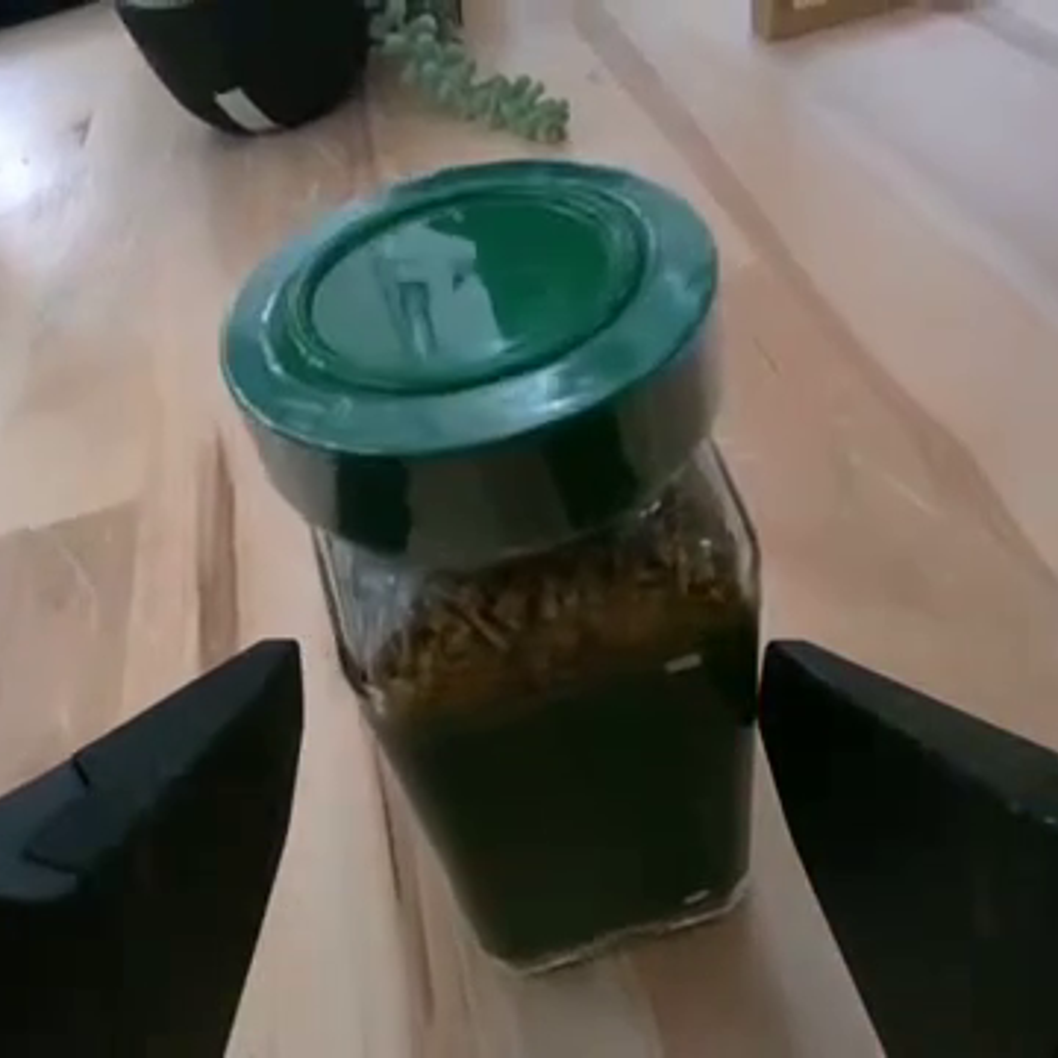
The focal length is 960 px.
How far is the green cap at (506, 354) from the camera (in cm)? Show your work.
Actual size ≈ 3.8 cm
Opposite edges: (255, 432), (712, 291)
Size in the image = √((712 - 255)² + (432 - 291)²) = 478 px
Depth = focal length × actual size / size in the image = 960 × 3.8 / 478 = 7.6 cm
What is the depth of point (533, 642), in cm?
8.9
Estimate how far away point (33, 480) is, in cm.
25.3
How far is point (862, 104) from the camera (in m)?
0.30
